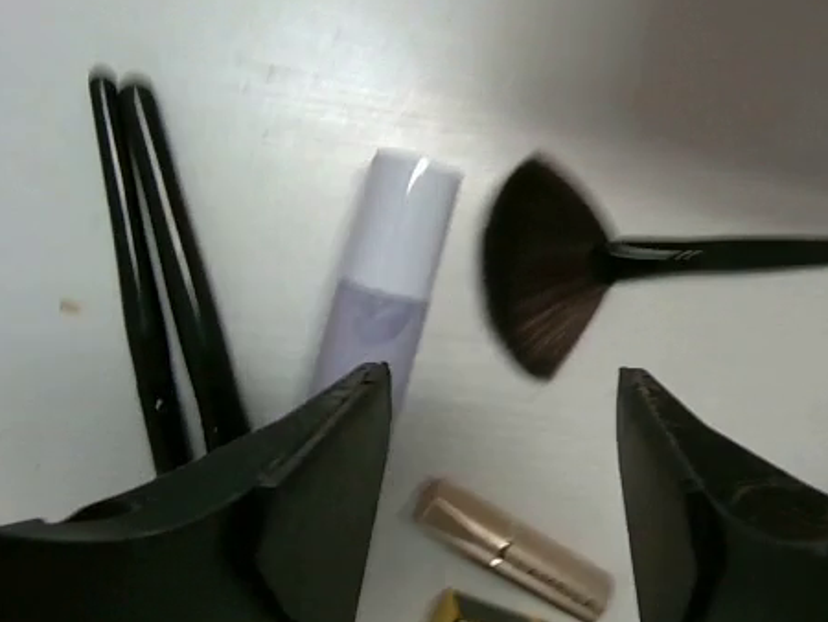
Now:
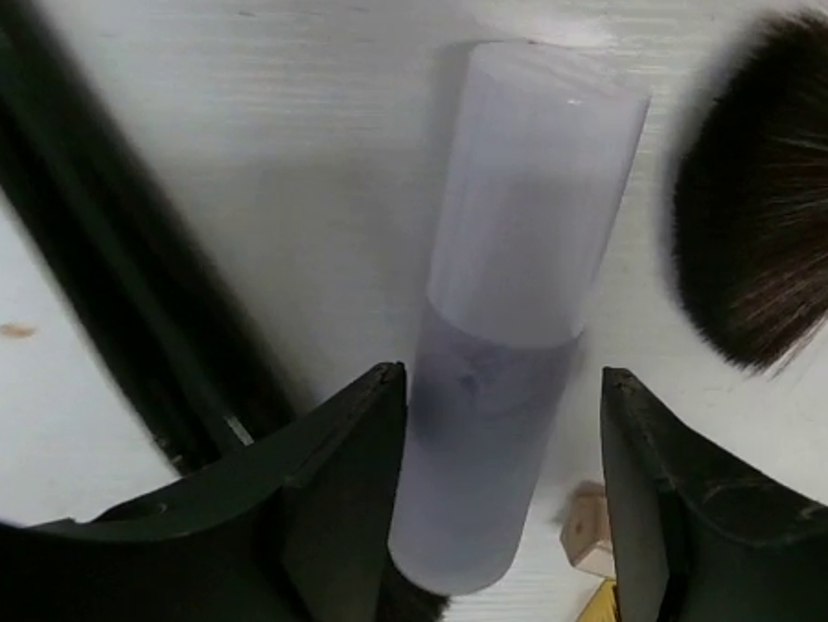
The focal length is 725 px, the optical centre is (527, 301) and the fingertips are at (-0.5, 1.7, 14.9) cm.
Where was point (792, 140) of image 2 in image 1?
[539, 217]
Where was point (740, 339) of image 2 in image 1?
[531, 353]
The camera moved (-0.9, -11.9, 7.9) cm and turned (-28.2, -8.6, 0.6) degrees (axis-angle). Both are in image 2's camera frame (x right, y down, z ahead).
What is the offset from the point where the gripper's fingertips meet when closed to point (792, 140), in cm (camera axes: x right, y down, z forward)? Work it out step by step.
In image 1: (539, 217)
Lens distortion: small
With the camera's turn undone = (539, 217) rotated by (28.2, 8.6, -0.6) degrees = (662, -210)
Disparity in y = -210 - 140 = -350 px
Pixels from centre = -210 - 301 = -511 px
Depth = (focal length * move down - pixels from centre * move ahead) / disparity = (725 * (-11.9) - (-511) * 7.9) / (-350) = (-8627.5 - (-4036.9)) / (-350) = -4590.6 / (-350) = 13.1 cm
Right of the camera = (x - centre x) * depth / focal length = (792 - 527) * 13.1 / 725 = 4.8 cm
Down from the camera = (y - centre y) * depth / focal length = (140 - 301) * 13.1 / 725 = -2.9 cm
Offset = (right, down, depth) - fingertips = (4.8, -2.9, 13.1) - (-0.5, 1.7, 14.9) = (5.3, -4.6, -1.8) cm
If I closed now, would that point be between the fingertips? no
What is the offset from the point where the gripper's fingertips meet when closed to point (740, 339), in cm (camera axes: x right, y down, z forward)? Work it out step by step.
In image 1: (531, 353)
Lens distortion: small
With the camera's turn undone = (531, 353) rotated by (28.2, 8.6, -0.6) degrees = (647, -27)
Disparity in y = -27 - 339 = -366 px
Pixels from centre = -27 - 301 = -328 px
Depth = (focal length * move down - pixels from centre * move ahead) / disparity = (725 * (-11.9) - (-328) * 7.9) / (-366) = (-8627.5 - (-2591.2)) / (-366) = -6036.3 / (-366) = 16.5 cm
Right of the camera = (x - centre x) * depth / focal length = (740 - 527) * 16.5 / 725 = 4.8 cm
Down from the camera = (y - centre y) * depth / focal length = (339 - 301) * 16.5 / 725 = 0.9 cm
Offset = (right, down, depth) - fingertips = (4.8, 0.9, 16.5) - (-0.5, 1.7, 14.9) = (5.3, -0.8, 1.6) cm
If I closed now, would that point be between the fingertips? no
